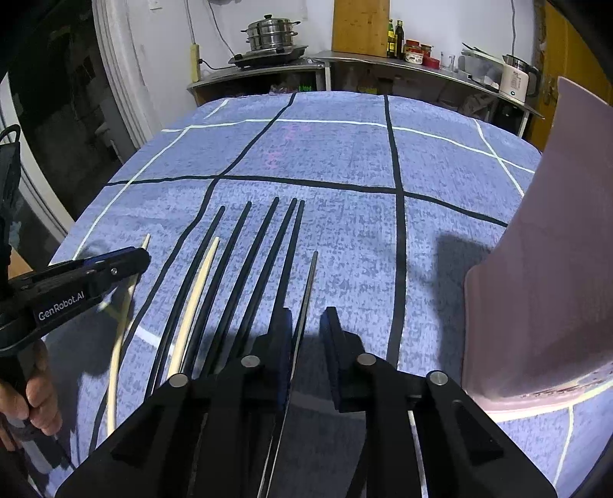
point (220, 205) camera distance ... 19 cm
sensor-to-point (276, 244) distance ... 16 cm
point (208, 315) depth from viewpoint ... 13 cm
point (146, 154) to the thin metal chopstick near (308, 283) depth separation ... 15 cm
which farther point (244, 248) vs point (410, 137) ... point (410, 137)
point (364, 187) depth ... 18 cm
est. distance the thin metal chopstick near (308, 283) to point (364, 187) ... 10 cm
